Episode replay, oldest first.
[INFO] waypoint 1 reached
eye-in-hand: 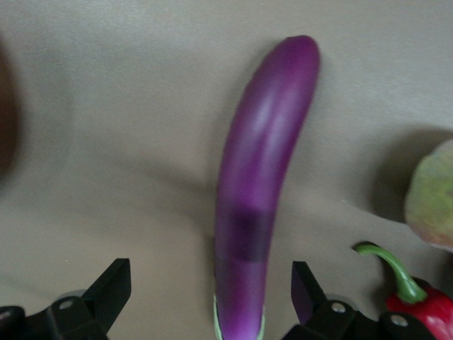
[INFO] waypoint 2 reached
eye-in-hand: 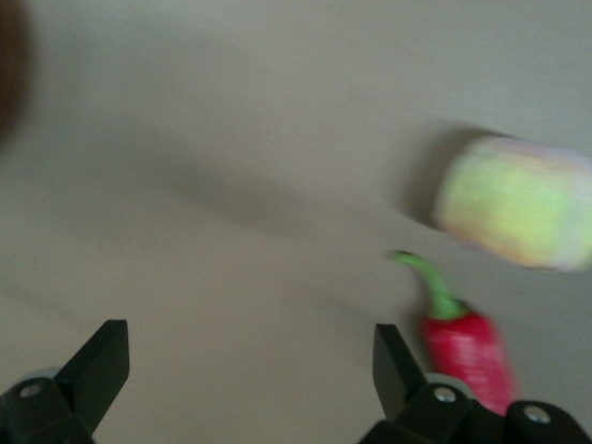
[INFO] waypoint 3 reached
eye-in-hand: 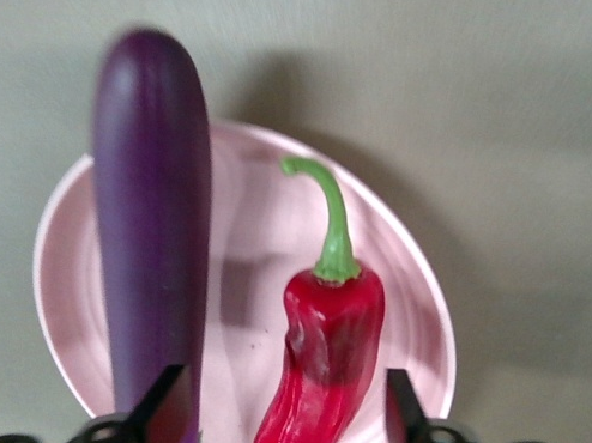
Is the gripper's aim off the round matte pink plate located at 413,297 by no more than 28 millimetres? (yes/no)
no
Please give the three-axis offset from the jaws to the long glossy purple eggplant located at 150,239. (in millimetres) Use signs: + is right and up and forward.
-43, 61, -10
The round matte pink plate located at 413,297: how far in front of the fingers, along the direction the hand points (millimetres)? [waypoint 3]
16
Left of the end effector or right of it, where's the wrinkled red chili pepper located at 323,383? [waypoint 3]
right
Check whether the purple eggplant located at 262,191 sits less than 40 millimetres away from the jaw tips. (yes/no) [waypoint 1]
no
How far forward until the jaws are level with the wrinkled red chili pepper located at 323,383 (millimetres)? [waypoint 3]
9
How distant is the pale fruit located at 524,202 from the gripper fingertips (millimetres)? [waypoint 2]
138
